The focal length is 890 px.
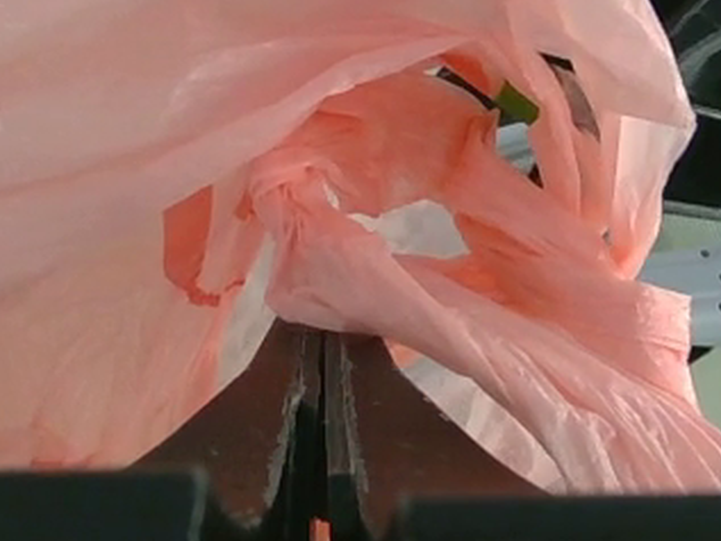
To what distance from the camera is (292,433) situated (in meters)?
0.088

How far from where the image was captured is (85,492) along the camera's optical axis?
35 millimetres

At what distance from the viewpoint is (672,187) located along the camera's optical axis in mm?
211

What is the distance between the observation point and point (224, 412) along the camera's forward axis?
93 mm

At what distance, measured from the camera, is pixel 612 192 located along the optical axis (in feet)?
0.478

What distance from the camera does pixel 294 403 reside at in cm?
9.5

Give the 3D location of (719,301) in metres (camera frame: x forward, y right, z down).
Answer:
(0.525, 0.208, 0.017)

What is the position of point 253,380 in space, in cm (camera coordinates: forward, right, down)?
(10.3, -1.2, 1.2)

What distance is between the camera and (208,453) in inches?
3.23

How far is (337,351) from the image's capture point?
114mm

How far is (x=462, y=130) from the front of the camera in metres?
0.156
